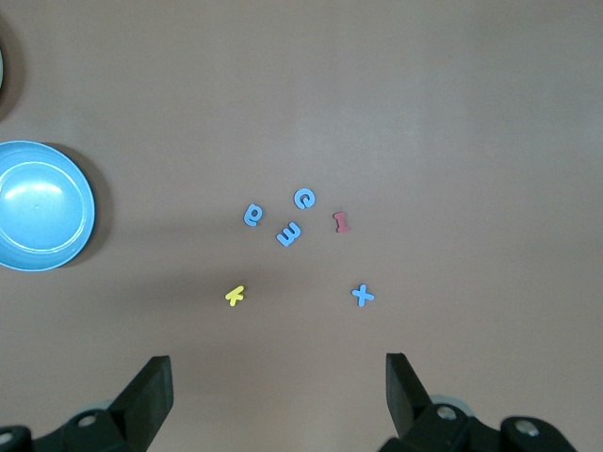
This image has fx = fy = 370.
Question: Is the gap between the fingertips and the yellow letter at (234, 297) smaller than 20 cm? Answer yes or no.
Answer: no

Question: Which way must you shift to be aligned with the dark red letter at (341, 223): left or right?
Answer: right

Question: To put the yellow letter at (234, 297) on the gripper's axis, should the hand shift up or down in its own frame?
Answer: down

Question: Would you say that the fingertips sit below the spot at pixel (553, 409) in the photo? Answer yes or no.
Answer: no

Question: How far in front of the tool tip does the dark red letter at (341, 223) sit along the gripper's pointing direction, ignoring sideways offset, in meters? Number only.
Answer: 0.422

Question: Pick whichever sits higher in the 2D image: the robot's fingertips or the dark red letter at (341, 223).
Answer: the dark red letter at (341, 223)

